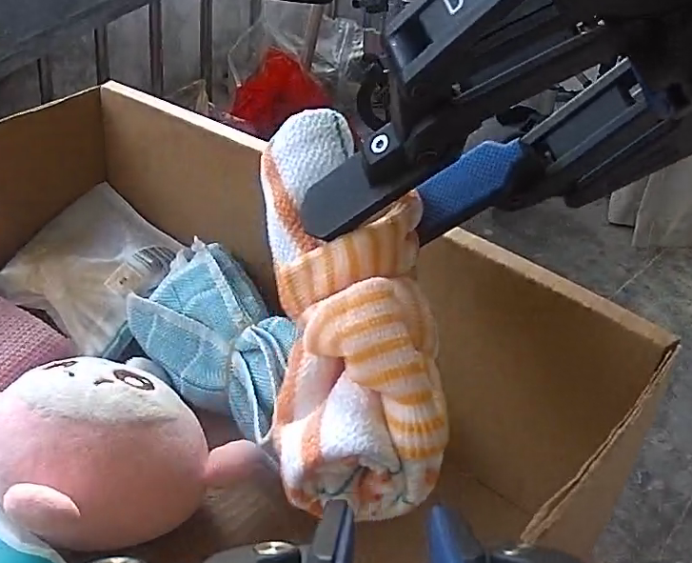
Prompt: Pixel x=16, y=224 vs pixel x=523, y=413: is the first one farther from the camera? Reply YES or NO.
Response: YES

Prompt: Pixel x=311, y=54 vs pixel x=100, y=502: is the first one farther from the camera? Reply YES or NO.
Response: YES

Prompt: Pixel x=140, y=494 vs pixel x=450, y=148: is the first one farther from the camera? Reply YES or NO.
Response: YES

